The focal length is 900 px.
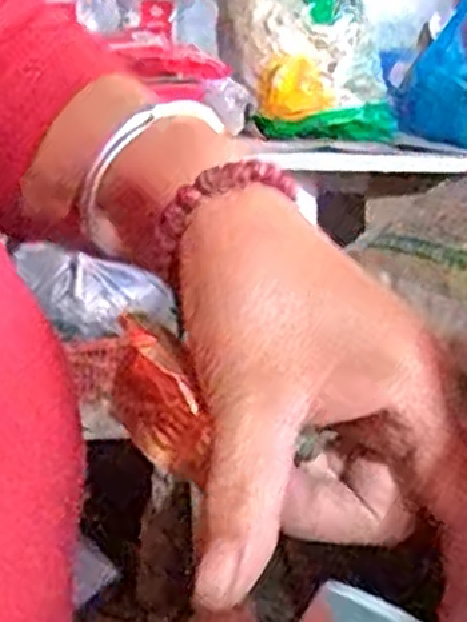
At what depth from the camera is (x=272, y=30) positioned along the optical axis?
1.452 m

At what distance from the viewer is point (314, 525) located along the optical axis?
11.41 inches

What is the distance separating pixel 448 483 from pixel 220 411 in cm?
6.9

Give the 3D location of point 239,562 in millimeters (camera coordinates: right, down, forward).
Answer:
(2, 65, 245)

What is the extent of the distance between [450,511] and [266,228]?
3.98 inches

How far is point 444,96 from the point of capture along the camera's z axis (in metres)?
1.467

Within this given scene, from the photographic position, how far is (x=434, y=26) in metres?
1.602

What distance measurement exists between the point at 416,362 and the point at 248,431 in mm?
53

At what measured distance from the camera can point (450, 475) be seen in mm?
265

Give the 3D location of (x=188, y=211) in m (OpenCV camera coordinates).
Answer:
(-0.014, -0.032, 0.287)

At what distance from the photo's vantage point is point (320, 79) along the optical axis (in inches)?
56.92

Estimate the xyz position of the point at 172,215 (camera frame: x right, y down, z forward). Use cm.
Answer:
(-2.0, -3.1, 28.9)

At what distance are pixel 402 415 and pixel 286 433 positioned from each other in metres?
0.033

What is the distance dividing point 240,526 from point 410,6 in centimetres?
151.9

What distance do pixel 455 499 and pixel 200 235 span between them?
0.109 m

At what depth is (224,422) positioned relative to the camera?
0.264 m

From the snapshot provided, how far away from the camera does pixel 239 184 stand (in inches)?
11.48

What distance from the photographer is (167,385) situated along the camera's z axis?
30.7cm
